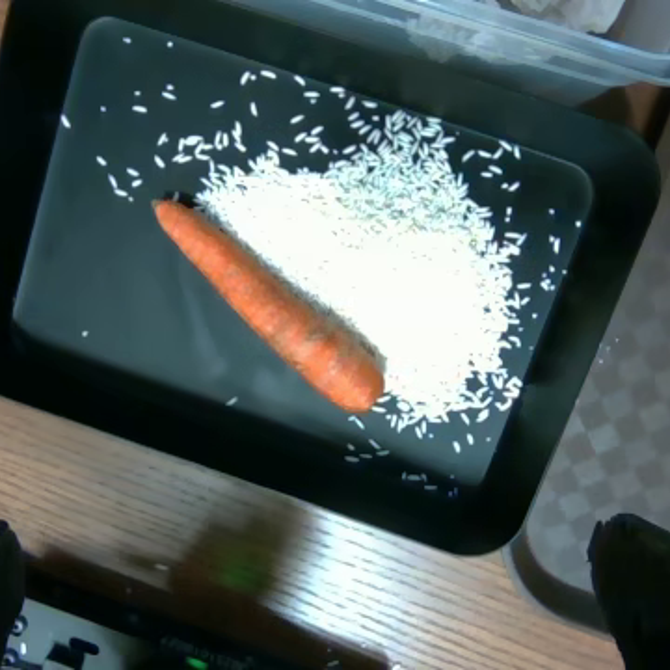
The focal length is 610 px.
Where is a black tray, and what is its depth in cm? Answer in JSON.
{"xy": [67, 268], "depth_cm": 29.8}
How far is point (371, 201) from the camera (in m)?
0.279
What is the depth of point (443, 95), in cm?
25.9
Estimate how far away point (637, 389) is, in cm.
27.7
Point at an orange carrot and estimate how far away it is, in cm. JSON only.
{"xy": [311, 343], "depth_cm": 26.8}
